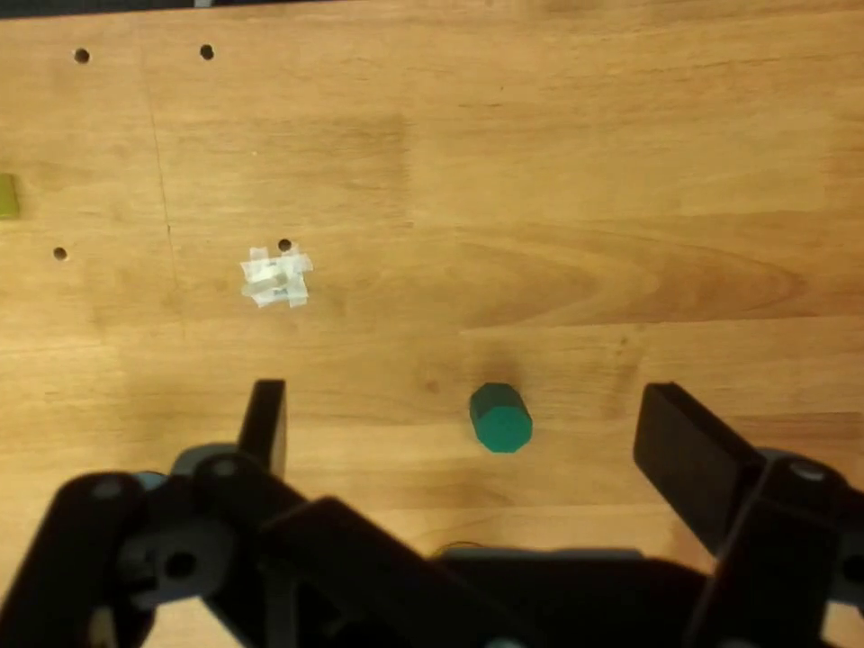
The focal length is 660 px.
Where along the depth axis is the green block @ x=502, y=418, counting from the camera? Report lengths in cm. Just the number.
45.9

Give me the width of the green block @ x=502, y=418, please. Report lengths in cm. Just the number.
4.0

